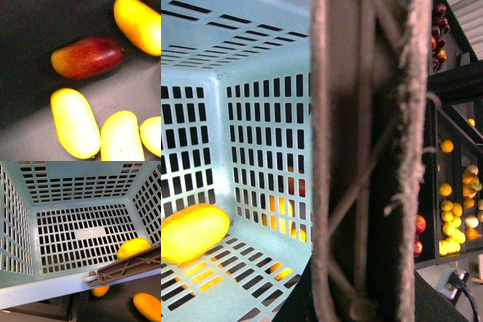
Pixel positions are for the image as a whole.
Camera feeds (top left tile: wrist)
The breadth of the red mango at (87,56) is about 0.066 m.
The object referred to as the red mango at (87,56) is roughly 0.119 m long.
